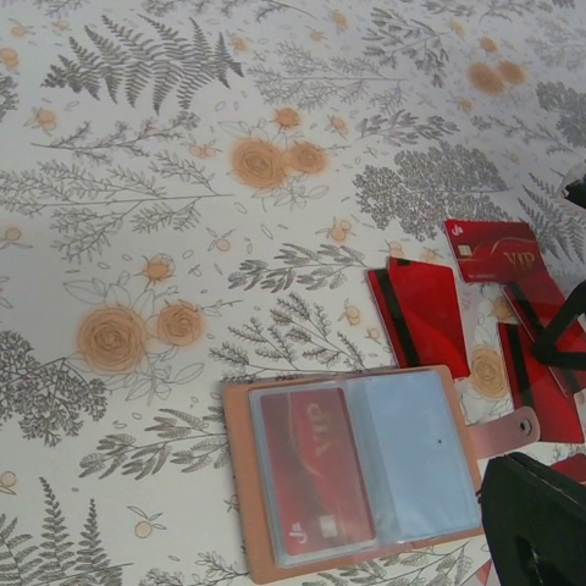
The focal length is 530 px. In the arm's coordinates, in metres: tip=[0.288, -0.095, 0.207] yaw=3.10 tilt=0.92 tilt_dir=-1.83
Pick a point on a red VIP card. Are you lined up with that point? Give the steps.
Red VIP card: at (321, 499)
Spot straight below the gripper: (131, 526)
Offset right in the image: about 0.103 m
Offset up in the image: about 0.013 m
Image right, in the arm's axes = (cos(yaw), sin(yaw)) = (cos(3.10), sin(3.10)) = (-0.999, 0.042)
Image up, in the arm's axes = (-sin(yaw), cos(yaw)) = (-0.042, -0.999)
Move = offset right * image right + offset up * image up = 0.103 * (-0.999, 0.042) + 0.013 * (-0.042, -0.999) = (-0.103, -0.009) m
Goal = tip + move = (0.288, -0.095) + (-0.103, -0.009) = (0.185, -0.104) m
Distance to move = sqrt((-0.103)^2 + (-0.009)^2) = 0.103 m
Lined up (within 0.02 m)? 0.103 >= 0.02, so no
